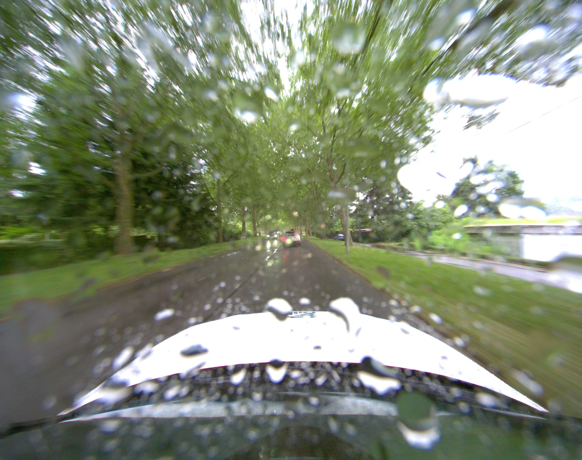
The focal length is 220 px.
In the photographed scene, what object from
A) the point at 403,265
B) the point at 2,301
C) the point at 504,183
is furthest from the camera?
the point at 504,183

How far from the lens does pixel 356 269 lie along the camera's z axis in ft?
26.2

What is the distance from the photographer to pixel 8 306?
423cm

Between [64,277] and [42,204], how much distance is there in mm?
13002

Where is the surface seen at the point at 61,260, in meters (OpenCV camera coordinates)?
(-14.40, 1.95, 13.44)

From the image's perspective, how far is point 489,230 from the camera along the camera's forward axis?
58.5 feet

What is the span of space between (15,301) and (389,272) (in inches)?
362

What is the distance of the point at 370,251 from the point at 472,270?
704cm

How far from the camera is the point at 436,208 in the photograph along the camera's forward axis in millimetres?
28602

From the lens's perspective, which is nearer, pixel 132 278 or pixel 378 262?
pixel 132 278

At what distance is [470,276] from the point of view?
6.48m

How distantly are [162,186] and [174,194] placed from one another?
2.41m

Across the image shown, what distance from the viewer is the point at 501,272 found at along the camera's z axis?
751 centimetres

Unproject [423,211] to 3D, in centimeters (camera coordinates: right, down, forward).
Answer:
(1695, -225, 2882)

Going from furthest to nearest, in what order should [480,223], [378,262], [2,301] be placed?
[480,223]
[378,262]
[2,301]

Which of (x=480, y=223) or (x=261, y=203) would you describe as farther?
(x=261, y=203)

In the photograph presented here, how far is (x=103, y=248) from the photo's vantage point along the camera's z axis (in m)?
16.2

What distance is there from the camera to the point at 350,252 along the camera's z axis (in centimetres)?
1293

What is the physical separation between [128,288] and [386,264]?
343 inches

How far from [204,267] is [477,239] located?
2218cm

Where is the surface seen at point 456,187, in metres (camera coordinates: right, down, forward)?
(30.27, -7.63, 40.80)

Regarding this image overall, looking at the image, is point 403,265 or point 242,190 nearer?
point 403,265

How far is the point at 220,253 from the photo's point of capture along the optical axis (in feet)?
51.6
